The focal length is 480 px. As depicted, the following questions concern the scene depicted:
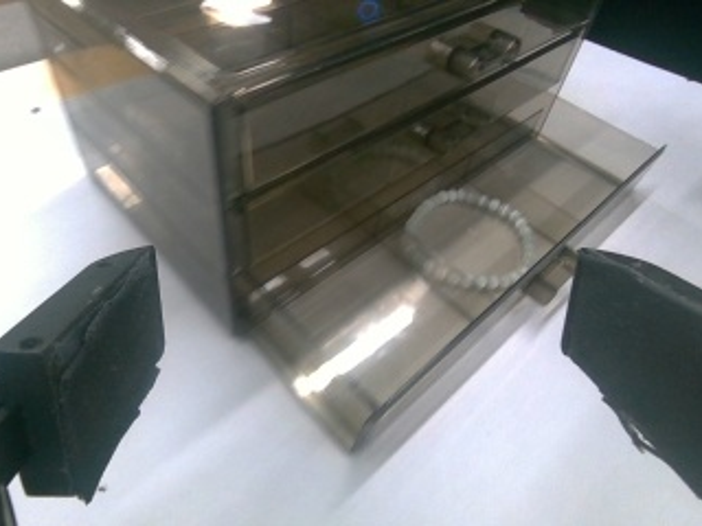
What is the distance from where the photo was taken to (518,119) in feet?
0.88

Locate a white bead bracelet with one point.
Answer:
[468,237]

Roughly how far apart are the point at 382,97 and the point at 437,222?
0.10m

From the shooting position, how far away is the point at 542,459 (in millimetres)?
171

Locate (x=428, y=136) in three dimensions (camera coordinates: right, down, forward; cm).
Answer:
(3.2, -5.2, 20.0)

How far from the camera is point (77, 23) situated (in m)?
0.14

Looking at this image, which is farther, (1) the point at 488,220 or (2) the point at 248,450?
(1) the point at 488,220

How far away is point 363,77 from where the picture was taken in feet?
0.48

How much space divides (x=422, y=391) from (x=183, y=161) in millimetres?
113

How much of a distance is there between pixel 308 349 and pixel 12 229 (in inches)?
6.29

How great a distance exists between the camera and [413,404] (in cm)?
17.9

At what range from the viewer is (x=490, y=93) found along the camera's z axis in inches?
8.67

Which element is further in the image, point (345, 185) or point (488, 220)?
point (488, 220)

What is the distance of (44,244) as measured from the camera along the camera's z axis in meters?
0.21

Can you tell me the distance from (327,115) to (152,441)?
0.12 m

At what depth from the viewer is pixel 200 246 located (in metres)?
0.16

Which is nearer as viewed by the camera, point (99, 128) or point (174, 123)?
point (174, 123)

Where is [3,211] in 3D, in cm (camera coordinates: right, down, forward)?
(-16.9, -2.5, 21.8)
